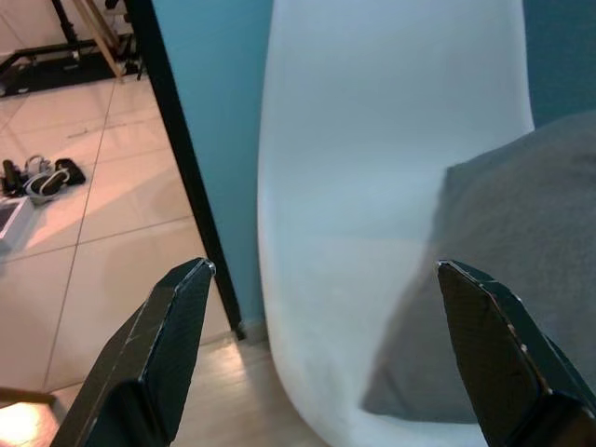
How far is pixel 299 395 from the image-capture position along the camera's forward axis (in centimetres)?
35.1

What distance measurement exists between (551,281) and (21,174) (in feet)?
5.168

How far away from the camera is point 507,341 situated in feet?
0.251

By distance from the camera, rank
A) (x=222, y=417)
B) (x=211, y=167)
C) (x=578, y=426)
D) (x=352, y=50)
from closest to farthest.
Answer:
(x=578, y=426), (x=352, y=50), (x=211, y=167), (x=222, y=417)

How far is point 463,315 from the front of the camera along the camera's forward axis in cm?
9.7

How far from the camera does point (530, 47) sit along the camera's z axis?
0.503m

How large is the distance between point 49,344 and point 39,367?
0.175 feet

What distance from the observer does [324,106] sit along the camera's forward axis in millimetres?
501

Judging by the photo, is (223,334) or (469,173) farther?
(223,334)

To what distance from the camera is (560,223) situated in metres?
0.317

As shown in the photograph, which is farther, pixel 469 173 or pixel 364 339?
pixel 469 173

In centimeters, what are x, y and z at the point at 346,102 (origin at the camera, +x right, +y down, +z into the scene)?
(6.0, -15.6, 50.4)

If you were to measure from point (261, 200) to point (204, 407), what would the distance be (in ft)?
1.588

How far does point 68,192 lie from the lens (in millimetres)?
1313

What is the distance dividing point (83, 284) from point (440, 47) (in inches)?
38.71

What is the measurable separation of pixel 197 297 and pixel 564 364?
0.264 feet

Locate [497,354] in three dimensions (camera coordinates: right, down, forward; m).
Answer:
(0.042, 0.028, 0.080)

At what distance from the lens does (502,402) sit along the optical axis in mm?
79

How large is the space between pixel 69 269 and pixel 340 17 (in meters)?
0.966

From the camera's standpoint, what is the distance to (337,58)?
47.9 cm

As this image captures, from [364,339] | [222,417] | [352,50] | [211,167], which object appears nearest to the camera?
[364,339]

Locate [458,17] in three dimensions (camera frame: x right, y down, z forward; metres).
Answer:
(0.195, -0.252, 0.471)

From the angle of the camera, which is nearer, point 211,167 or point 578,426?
point 578,426
